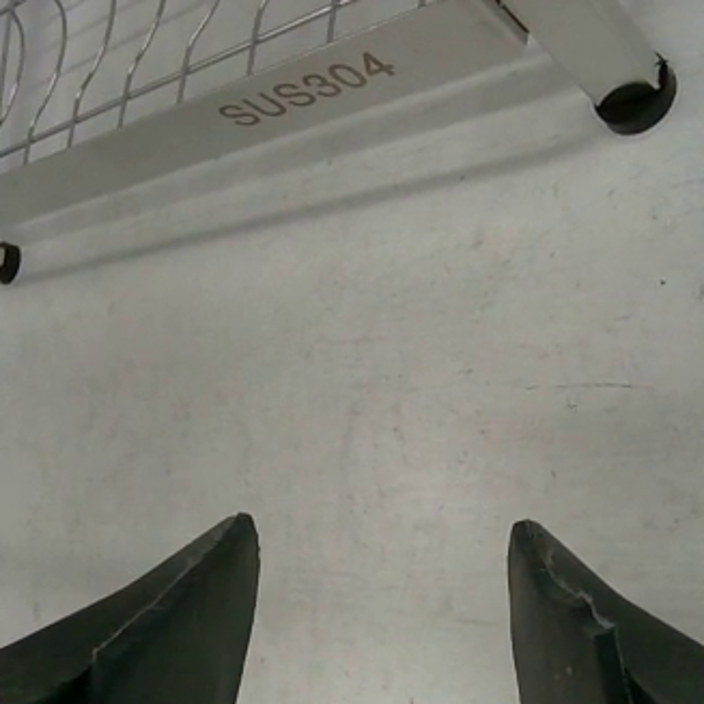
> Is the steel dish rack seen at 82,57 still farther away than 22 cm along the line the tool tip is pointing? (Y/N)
Y
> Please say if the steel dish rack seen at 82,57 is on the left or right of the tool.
Left
